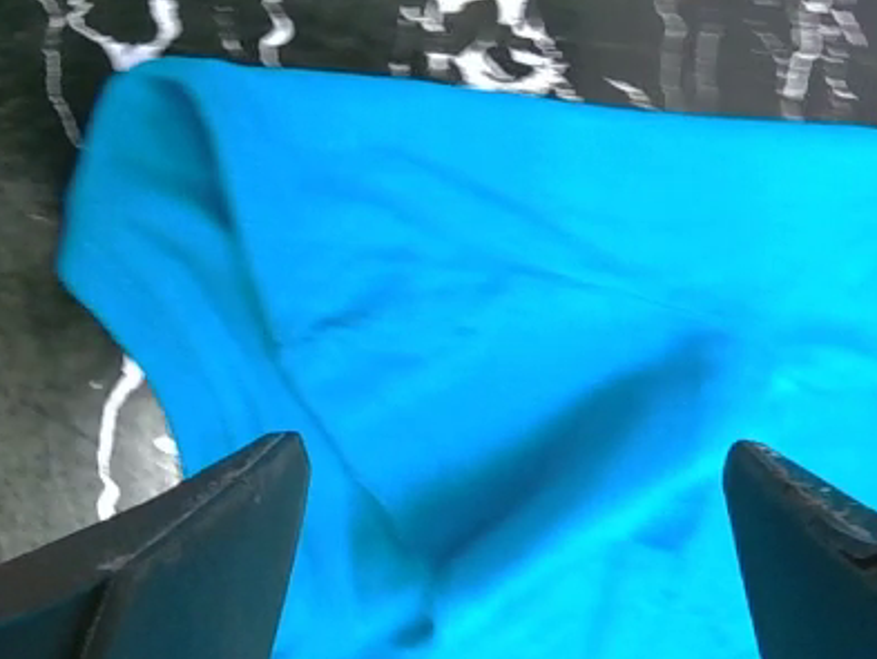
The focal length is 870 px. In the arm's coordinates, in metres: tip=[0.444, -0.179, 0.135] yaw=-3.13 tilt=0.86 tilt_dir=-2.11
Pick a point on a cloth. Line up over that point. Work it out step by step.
Cloth: pixel (518, 311)
Where the gripper would land: (296, 358)
Error right in the image ≈ 0.074 m
Error up in the image ≈ 0.010 m
Image right, in the arm's axes = (cos(yaw), sin(yaw)) = (cos(-3.13), sin(-3.13)) = (-1.000, -0.012)
Image up, in the arm's axes = (-sin(yaw), cos(yaw)) = (0.012, -1.000)
Move = error right × image right + error up × image up = 0.074 × (-1.000, -0.012) + 0.010 × (0.012, -1.000) = (-0.074, -0.011) m
Target = tip + move = (0.444, -0.179) + (-0.074, -0.011) = (0.370, -0.190) m
Length of the move = √((-0.074)² + (-0.011)²) = 0.075 m
Lined up already (within 0.02 m)? 0.075 ≥ 0.02, so no
